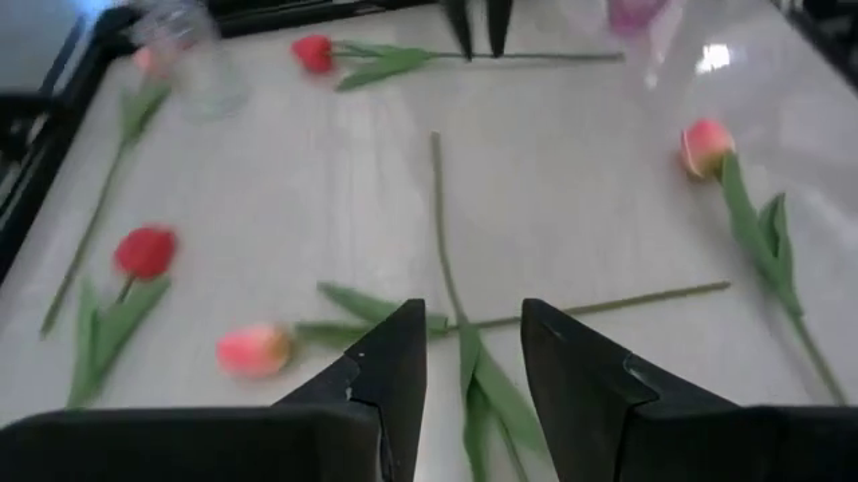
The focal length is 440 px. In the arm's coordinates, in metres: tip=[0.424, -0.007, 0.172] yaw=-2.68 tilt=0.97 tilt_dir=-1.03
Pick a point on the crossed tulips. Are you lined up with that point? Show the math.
Crossed tulips: at (449, 287)
Where the gripper would land if it went straight down: (486, 446)
Error right in the image ≈ -0.018 m
Error up in the image ≈ 0.104 m
Image right, in the arm's axes = (cos(yaw), sin(yaw)) = (cos(-2.68), sin(-2.68)) = (-0.895, -0.445)
Image up, in the arm's axes = (-sin(yaw), cos(yaw)) = (0.445, -0.895)
Move = error right × image right + error up × image up = -0.018 × (-0.895, -0.445) + 0.104 × (0.445, -0.895) = (0.062, -0.085) m
New position = tip + move = (0.424, -0.007) + (0.062, -0.085) = (0.486, -0.092) m
Distance to move = √(0.062² + (-0.085)²) = 0.105 m
Lined up (within 0.02 m)? 0.105 ≥ 0.02, so no
